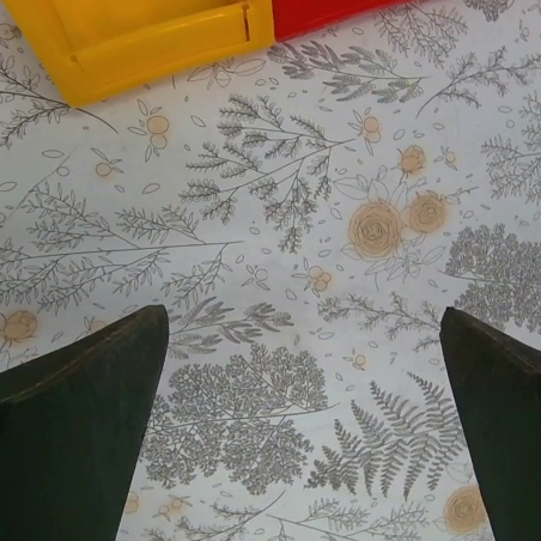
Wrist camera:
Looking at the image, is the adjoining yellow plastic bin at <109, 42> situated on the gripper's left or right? left
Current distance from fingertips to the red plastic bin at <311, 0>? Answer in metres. ~0.198 meters
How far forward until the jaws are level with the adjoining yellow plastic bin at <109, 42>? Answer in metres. ~0.155 meters
